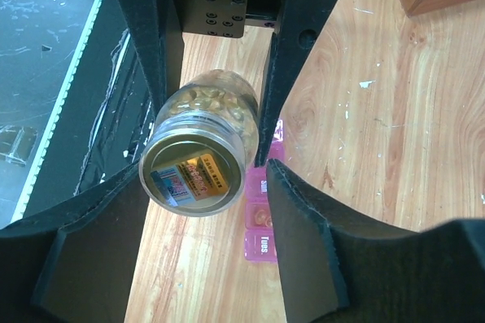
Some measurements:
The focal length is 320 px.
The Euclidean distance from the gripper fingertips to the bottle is 3.9 centimetres.
